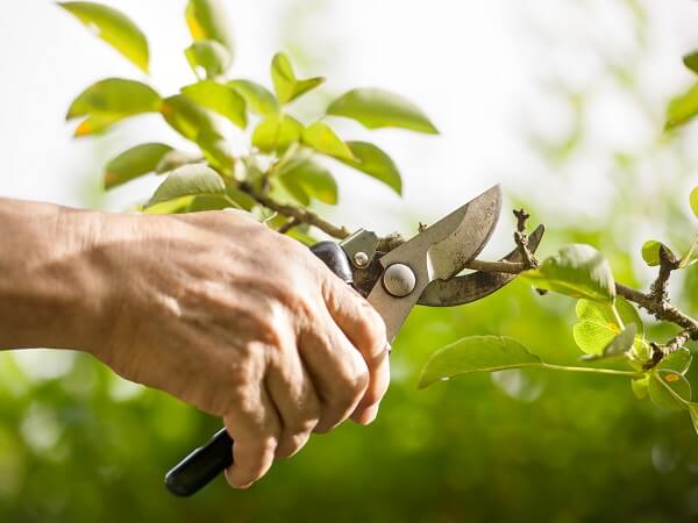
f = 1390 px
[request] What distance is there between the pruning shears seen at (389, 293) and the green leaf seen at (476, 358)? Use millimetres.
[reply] around 73 millimetres
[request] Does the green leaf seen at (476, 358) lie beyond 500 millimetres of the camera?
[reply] yes
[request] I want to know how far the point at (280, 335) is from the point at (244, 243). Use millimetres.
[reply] around 47 millimetres
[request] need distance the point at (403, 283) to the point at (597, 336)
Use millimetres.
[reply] around 99 millimetres
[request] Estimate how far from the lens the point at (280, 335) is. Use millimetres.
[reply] around 616 millimetres
